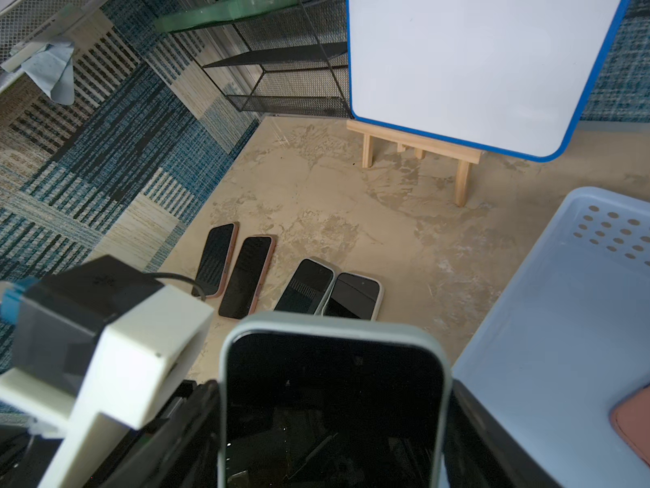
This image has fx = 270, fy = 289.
depth at the spot at [504, 422] (inches) ... 10.7
far object the spot at [562, 196] vs the spot at [8, 265] ... spot at [8, 265]
the spot at [261, 292] depth estimate (inches) ... 19.1
the spot at [627, 177] depth (inches) ... 12.9
the spot at [562, 196] distance from the spot at [8, 265] (inches) ... 35.8
measured depth of the spot at [556, 455] (inches) ... 9.7
the spot at [224, 421] range from camera (inches) ... 3.6
